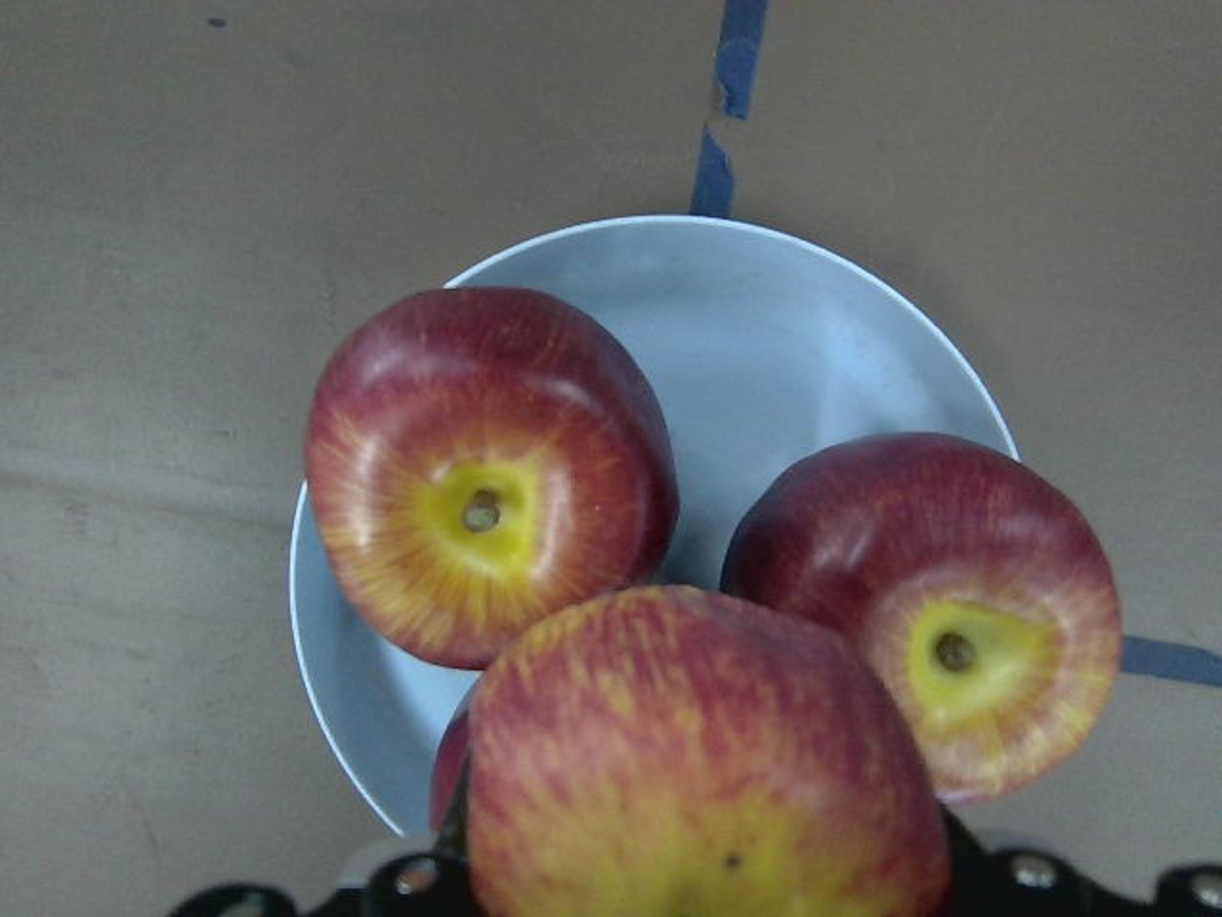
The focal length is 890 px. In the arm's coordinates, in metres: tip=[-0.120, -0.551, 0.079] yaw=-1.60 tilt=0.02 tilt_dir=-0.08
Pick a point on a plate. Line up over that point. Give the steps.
Plate: at (778, 352)
Going straight down, the gripper lands at: (661, 647)
Error right in the image ~ 0.030 m
Error up in the image ~ 0.079 m
Image right, in the arm's axes = (cos(yaw), sin(yaw)) = (cos(-1.60), sin(-1.60)) = (-0.029, -1.000)
Image up, in the arm's axes = (-sin(yaw), cos(yaw)) = (1.000, -0.029)
Move = error right * image right + error up * image up = 0.030 * (-0.029, -1.000) + 0.079 * (1.000, -0.029) = (0.078, -0.032) m
Goal = tip + move = (-0.120, -0.551) + (0.078, -0.032) = (-0.042, -0.583) m
Distance to move = sqrt(0.078**2 + (-0.032)**2) = 0.084 m
Lined up before moving (within 0.02 m)? 0.084 >= 0.02, so no
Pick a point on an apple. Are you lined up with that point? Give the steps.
Apple: at (489, 463)
Going straight down, the gripper lands at: (661, 647)
Error right in the image ~ -0.033 m
Error up in the image ~ 0.058 m
Image right, in the arm's axes = (cos(yaw), sin(yaw)) = (cos(-1.60), sin(-1.60)) = (-0.029, -1.000)
Image up, in the arm's axes = (-sin(yaw), cos(yaw)) = (1.000, -0.029)
Move = error right * image right + error up * image up = -0.033 * (-0.029, -1.000) + 0.058 * (1.000, -0.029) = (0.059, 0.031) m
Goal = tip + move = (-0.120, -0.551) + (0.059, 0.031) = (-0.061, -0.520) m
Distance to move = sqrt(0.059**2 + 0.031**2) = 0.067 m
Lined up (within 0.02 m)? 0.067 >= 0.02, so no
